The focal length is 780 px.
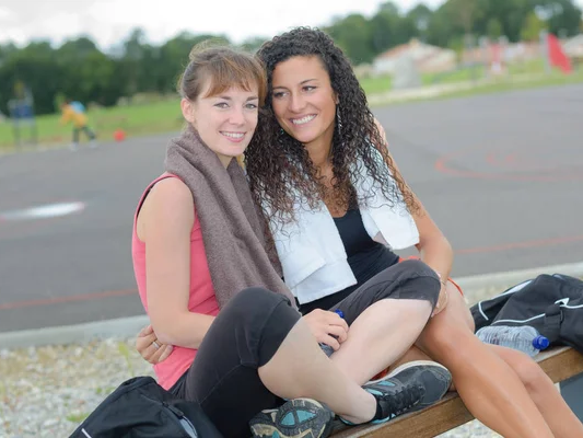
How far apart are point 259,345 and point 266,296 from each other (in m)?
0.12

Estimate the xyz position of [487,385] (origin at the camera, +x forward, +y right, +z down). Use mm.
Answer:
(2239, 558, 476)

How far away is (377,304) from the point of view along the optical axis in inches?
89.7

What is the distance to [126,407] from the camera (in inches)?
75.5

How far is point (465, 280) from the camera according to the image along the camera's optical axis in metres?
4.96

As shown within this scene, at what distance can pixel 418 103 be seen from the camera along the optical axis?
1080 inches

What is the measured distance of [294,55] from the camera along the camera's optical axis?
108 inches

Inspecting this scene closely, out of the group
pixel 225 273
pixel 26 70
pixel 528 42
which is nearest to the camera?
pixel 225 273

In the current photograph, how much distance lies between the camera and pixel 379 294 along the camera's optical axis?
91.4 inches

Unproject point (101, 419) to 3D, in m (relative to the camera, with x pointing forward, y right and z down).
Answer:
(1.89, -0.46, 0.48)

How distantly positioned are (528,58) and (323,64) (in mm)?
66255

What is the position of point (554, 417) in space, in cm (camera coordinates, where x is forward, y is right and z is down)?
(232, 78, 59)

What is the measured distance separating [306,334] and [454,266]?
425 centimetres

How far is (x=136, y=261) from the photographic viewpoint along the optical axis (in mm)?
2284

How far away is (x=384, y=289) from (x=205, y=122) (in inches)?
29.5

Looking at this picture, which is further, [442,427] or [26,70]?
[26,70]

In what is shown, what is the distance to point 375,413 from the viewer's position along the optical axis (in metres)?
2.12

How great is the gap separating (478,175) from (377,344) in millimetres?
8135

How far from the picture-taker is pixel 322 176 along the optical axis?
2831 mm

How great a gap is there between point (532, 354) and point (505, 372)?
341mm

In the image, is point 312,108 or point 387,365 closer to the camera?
point 387,365

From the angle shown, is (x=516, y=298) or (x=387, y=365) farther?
(x=516, y=298)

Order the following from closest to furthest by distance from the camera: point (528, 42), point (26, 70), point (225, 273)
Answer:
point (225, 273) < point (26, 70) < point (528, 42)
